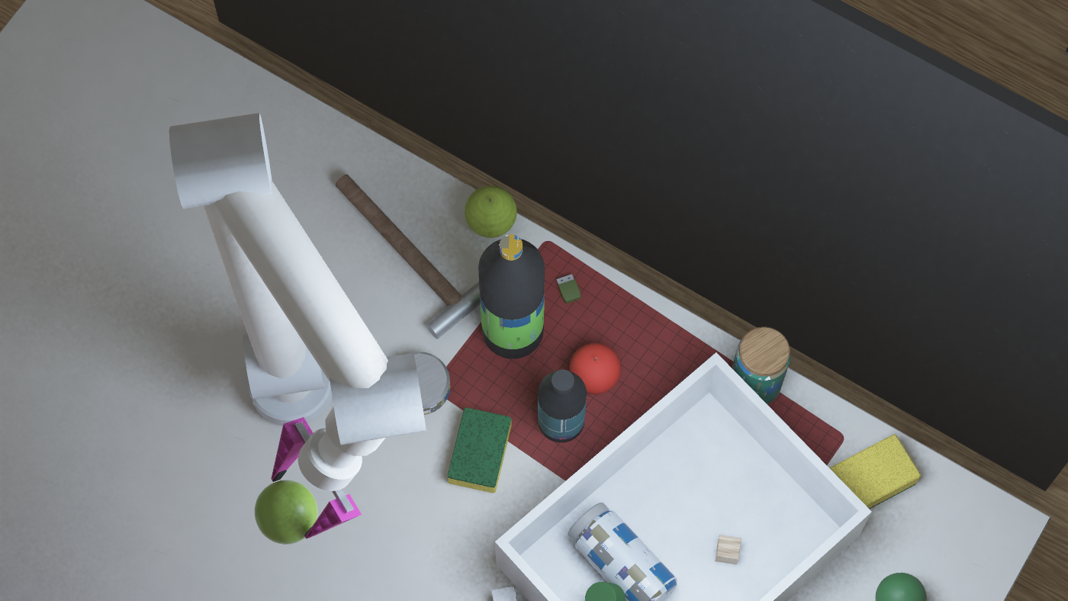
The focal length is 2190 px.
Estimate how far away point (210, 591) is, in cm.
297.7
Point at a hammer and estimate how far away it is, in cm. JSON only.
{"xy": [415, 261], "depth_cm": 312.9}
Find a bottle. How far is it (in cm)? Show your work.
Position in the image: (512, 297)
Endpoints: (480, 296), (544, 296)
Size in pixels = 544 − 480 = 64 px
Actual size ≈ 8.6 cm
Distance from the camera = focal length × actual size / size in pixels = 2190 × 8.6 / 64 = 294.3 cm
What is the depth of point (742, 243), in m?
3.556
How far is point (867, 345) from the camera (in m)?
3.617
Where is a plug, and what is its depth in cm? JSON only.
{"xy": [568, 288], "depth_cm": 312.9}
